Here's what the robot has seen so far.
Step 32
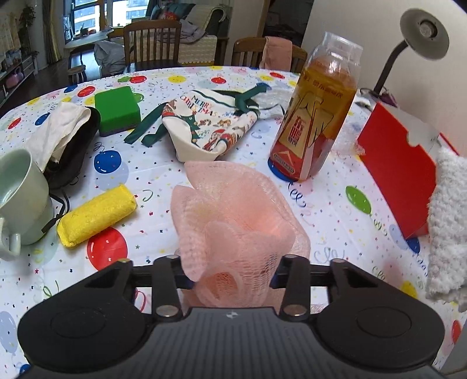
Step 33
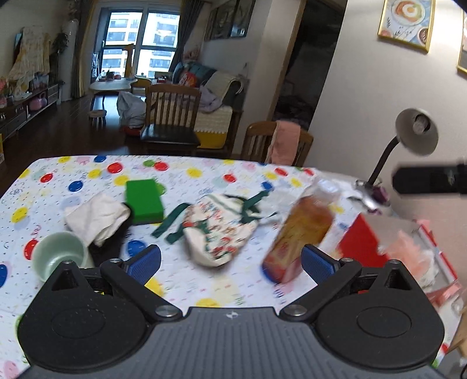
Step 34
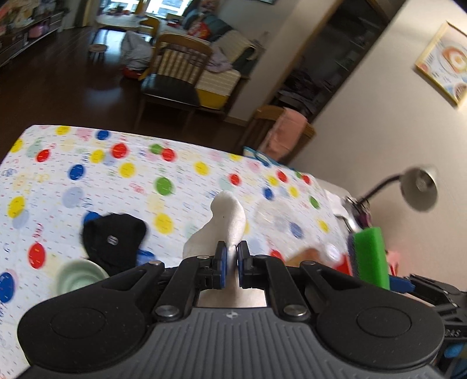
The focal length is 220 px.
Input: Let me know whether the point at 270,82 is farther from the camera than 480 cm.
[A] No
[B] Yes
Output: A
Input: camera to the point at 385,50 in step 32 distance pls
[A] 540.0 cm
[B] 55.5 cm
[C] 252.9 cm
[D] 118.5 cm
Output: B
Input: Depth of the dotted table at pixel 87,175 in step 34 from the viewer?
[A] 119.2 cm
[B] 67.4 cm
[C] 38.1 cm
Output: C
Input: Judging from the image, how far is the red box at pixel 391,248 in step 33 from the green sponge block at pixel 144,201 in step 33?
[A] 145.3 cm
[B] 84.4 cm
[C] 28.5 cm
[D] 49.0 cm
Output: D
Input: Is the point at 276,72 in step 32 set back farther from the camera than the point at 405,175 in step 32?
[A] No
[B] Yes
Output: B
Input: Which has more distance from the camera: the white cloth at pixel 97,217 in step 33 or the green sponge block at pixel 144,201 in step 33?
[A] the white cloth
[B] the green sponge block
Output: B
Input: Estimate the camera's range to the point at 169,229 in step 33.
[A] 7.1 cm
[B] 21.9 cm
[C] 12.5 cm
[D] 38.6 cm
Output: D
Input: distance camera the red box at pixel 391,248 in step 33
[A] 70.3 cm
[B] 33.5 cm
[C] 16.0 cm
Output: B
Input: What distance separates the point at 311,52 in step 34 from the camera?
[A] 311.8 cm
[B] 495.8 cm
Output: A
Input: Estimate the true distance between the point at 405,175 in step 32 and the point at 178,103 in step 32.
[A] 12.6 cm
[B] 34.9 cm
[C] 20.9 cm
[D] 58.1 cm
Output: B
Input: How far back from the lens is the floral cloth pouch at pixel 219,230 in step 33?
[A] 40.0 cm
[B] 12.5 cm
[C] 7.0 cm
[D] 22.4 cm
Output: A
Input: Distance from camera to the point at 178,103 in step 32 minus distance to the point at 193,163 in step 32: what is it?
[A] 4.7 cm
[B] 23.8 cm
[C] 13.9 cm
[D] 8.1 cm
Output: C
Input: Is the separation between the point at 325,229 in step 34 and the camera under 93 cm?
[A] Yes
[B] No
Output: A
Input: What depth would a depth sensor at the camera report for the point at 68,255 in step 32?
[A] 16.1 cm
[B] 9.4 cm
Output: A
